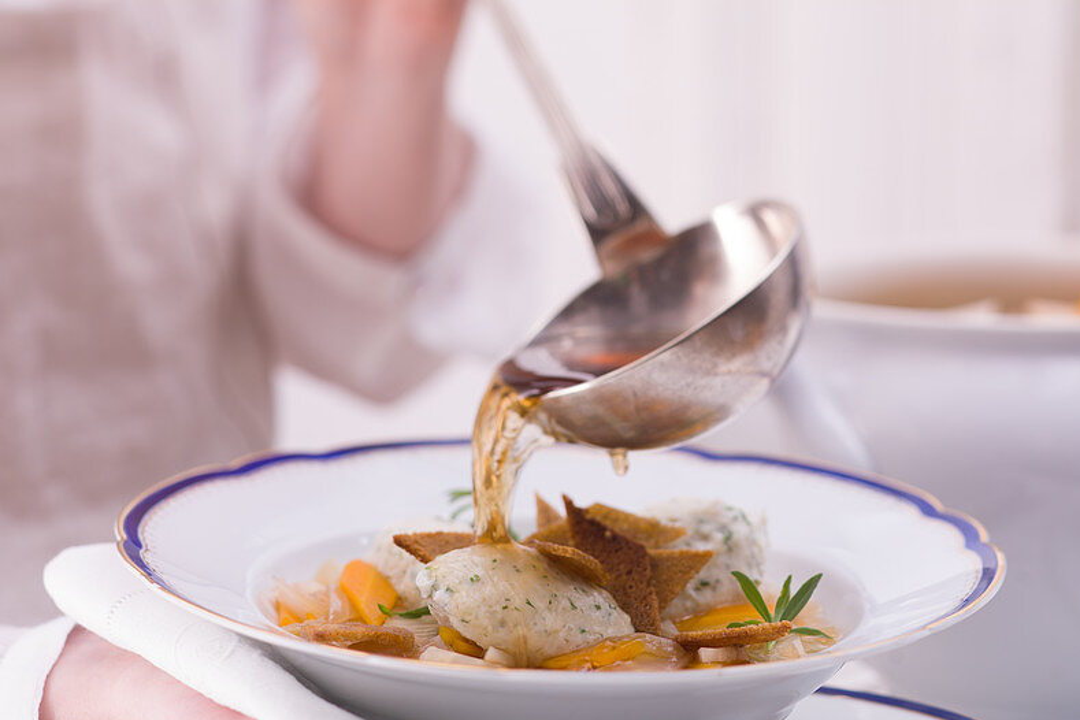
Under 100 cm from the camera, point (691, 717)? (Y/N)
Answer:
Y.
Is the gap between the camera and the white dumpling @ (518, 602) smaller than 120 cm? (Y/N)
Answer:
Y.
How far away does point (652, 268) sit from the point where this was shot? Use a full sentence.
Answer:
The z-distance from the camera to point (652, 268) is 81.1 cm.
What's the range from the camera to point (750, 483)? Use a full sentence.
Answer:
The camera is separated from point (750, 483) by 76.2 cm.
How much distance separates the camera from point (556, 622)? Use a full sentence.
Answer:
The image puts point (556, 622) at a depth of 63.3 cm.
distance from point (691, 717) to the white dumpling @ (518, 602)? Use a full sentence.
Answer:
The 3D distance between point (691, 717) and the white dumpling @ (518, 602) comes to 5.4 cm.
